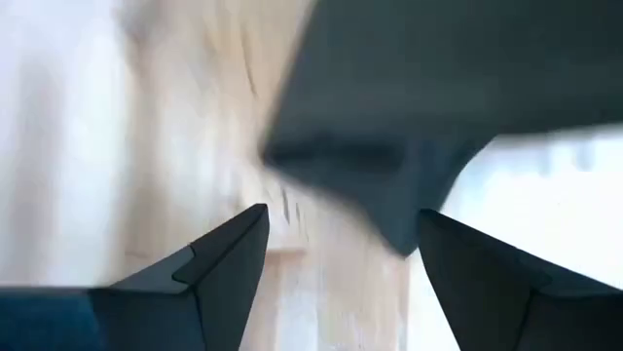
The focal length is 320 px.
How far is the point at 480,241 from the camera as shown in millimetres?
79

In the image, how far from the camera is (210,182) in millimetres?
119

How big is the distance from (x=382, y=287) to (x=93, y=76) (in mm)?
143

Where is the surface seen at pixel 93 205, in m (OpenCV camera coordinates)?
(-0.073, 0.010, 0.106)

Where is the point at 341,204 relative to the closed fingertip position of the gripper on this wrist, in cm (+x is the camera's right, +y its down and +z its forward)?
(0.3, -0.6, 3.1)

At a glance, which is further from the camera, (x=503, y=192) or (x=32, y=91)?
(x=503, y=192)

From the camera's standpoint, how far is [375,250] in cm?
14.6

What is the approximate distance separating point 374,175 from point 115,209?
106 millimetres

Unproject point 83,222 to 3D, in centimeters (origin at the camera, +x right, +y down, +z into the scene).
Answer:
(-7.6, 1.5, 10.4)

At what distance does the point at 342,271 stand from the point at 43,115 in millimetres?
124

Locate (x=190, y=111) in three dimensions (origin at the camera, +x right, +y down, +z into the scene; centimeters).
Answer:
(-4.6, -2.5, 11.9)

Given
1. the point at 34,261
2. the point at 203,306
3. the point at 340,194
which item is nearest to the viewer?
the point at 203,306

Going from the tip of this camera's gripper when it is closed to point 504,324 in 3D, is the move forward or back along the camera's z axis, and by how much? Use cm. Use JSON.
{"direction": "back", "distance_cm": 4.4}

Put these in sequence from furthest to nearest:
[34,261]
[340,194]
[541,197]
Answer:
[541,197] → [340,194] → [34,261]

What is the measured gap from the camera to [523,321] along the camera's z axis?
0.200 feet

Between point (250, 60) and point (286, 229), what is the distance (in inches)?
2.81

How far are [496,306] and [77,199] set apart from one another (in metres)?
0.12

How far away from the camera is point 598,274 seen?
0.21 m

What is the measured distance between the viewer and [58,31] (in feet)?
0.35

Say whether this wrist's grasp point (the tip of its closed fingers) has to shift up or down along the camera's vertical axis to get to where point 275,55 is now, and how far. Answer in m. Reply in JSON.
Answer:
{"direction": "up", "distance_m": 0.071}

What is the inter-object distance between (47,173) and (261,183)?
0.07 meters

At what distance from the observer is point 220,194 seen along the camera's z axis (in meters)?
0.12

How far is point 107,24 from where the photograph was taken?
0.371 feet

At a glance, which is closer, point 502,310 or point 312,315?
point 502,310

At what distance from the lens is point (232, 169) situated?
0.402ft

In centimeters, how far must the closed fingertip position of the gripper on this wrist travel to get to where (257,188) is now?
3.8
